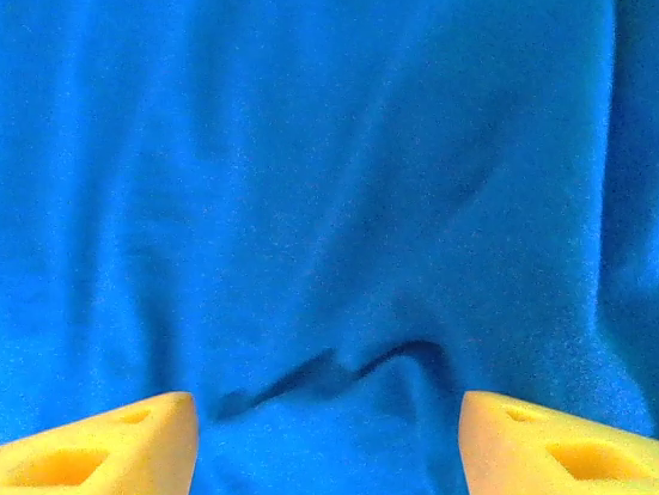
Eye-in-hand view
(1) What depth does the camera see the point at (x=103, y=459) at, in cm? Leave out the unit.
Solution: 6.9
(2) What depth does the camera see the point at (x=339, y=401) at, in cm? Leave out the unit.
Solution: 15.3
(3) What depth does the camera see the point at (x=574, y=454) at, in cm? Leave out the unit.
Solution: 7.2
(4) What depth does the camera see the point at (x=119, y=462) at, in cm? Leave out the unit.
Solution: 6.5
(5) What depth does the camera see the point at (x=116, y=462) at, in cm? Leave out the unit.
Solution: 6.5
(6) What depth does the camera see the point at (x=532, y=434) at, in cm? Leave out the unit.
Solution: 7.3
